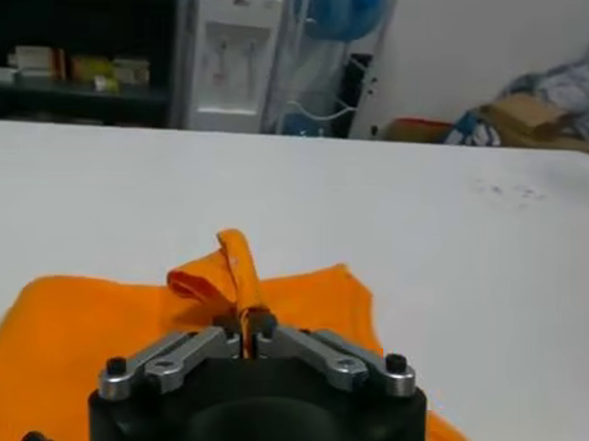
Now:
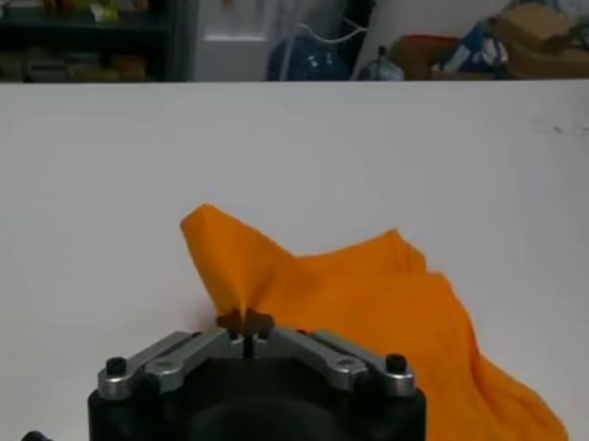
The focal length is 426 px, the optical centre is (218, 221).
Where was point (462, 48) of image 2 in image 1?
[455, 132]
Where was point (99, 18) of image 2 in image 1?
[101, 88]
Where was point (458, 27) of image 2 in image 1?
[450, 113]
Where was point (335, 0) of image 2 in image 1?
[328, 83]
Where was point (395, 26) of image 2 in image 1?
[387, 109]
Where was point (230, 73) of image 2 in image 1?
hidden
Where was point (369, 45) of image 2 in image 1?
[360, 124]
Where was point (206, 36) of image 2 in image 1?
[199, 108]
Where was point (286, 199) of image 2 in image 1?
[181, 230]
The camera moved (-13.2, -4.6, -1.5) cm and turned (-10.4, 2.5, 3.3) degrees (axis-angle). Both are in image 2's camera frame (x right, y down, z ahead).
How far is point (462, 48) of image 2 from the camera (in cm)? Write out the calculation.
In image 1: (455, 132)
Lens distortion: small
Corrected for the turn = (455, 132) rotated by (10.4, -2.5, -3.3) degrees = (436, 37)
Shift in x = 436 - 462 = -26 px
Pixels from centre = 436 - 218 = 218 px
Depth = (focal length × move right - pixels from centre × move ahead) / shift = (426 × (-13.2) - 218 × (-1.5)) / (-26) = (-5623.2 - (-327)) / (-26) = -5296.2 / (-26) = 203.7 cm
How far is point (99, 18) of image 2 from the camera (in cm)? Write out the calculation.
In image 1: (101, 88)
Lens distortion: small
Corrected for the turn = (101, 88) rotated by (10.4, -2.5, -3.3) degrees = (60, 3)
Shift in x = 60 - 99 = -39 px
Pixels from centre = 60 - 218 = -158 px
Depth = (focal length × move right - pixels from centre × move ahead) / shift = (426 × (-13.2) - (-158) × (-1.5)) / (-39) = (-5623.2 - 237) / (-39) = -5860.2 / (-39) = 150.3 cm
